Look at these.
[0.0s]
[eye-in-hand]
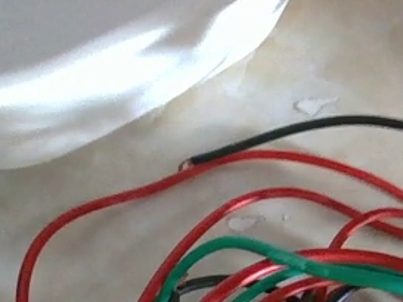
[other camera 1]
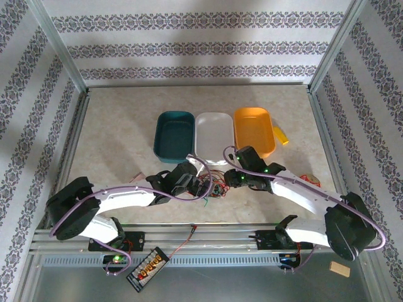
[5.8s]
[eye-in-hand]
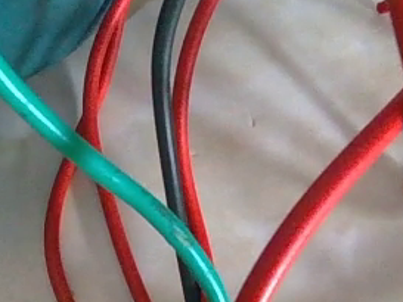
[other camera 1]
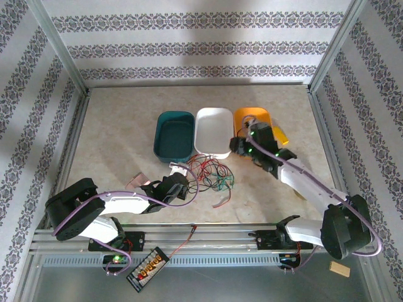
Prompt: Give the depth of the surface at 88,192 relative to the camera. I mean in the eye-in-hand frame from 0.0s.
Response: 18.1 cm

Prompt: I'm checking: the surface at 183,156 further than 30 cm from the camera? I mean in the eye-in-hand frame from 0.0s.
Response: no

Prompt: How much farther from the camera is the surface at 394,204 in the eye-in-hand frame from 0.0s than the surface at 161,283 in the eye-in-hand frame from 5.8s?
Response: 7.1 cm

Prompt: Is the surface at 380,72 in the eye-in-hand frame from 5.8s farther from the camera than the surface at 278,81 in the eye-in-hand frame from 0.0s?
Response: no

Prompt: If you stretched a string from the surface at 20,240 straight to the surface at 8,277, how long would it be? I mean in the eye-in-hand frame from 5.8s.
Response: 0.8 cm

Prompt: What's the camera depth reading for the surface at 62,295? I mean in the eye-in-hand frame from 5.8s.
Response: 11.6 cm

